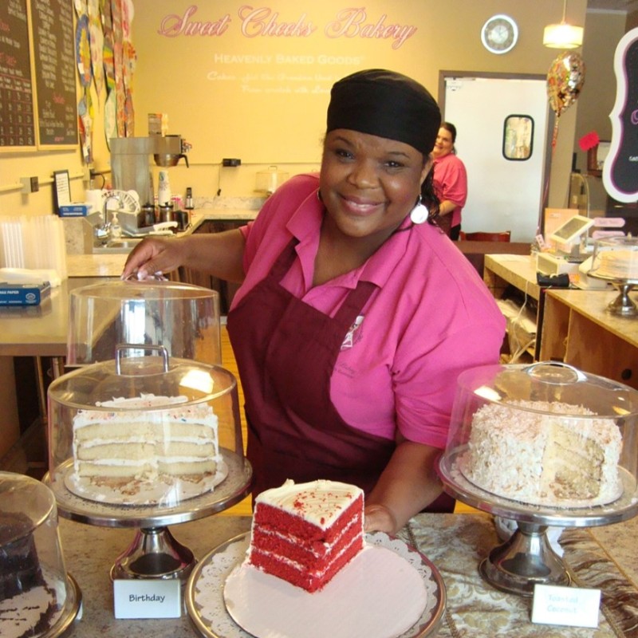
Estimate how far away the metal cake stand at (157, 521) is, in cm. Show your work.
Endpoints: (48, 486), (249, 464)
True size ≈ 32.5 cm
Apparent size = √((249 − 48)² + (486 − 464)²) = 202 px
Focal length ≈ 700 px
Depth = focal length × true size ÷ apparent size = 700 × 32.5 ÷ 202 = 112.6 cm
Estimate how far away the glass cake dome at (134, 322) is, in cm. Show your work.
Endpoints: (67, 324), (220, 322)
True size ≈ 37.2 cm
Apparent size = √((220 − 67)² + (324 − 322)²) = 153 px
Depth = focal length × true size ÷ apparent size = 700 × 37.2 ÷ 153 = 170.2 cm
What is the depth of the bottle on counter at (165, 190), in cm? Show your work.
Endpoints: (164, 170), (164, 206)
True size ≈ 27.6 cm
Apparent size = 206 − 170 = 36 px
Depth = focal length × true size ÷ apparent size = 700 × 27.6 ÷ 36 = 536.7 cm
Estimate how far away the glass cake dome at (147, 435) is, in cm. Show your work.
Endpoints: (47, 425), (240, 425)
True size ≈ 31.4 cm
Apparent size = 240 − 47 = 193 px
Depth = focal length × true size ÷ apparent size = 700 × 31.4 ÷ 193 = 113.9 cm
